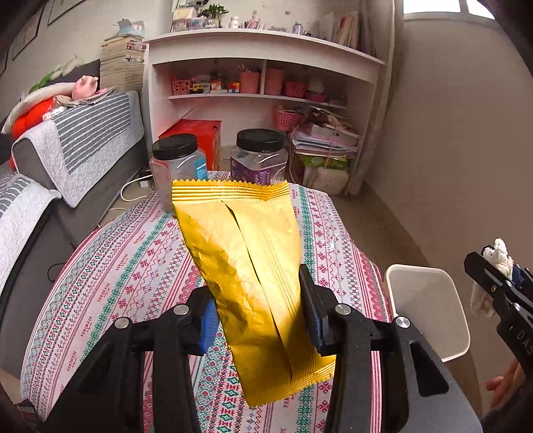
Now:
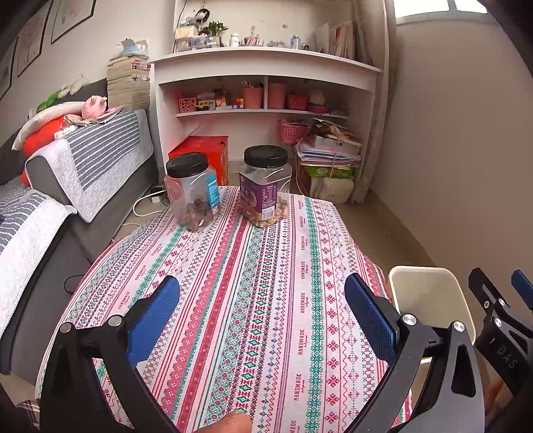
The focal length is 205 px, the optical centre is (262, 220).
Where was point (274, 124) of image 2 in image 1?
[270, 111]
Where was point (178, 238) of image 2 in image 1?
[162, 225]
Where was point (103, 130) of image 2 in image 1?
[93, 111]
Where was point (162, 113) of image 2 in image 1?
[154, 94]
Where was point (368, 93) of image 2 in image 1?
[369, 85]
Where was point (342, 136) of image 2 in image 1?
[339, 126]
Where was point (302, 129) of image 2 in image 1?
[298, 116]
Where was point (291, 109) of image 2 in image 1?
[288, 96]
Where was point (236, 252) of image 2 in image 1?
hidden
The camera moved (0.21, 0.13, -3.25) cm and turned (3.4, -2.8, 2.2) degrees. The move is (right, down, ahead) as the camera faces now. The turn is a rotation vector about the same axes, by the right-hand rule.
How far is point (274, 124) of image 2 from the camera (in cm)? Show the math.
Match in image 1: (270, 111)
Lens distortion: too large to triangulate
Depth ≈ 118.7 cm
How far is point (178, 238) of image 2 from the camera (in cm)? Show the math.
Match in image 1: (162, 225)
Lens distortion: too large to triangulate
Depth ≈ 44.4 cm
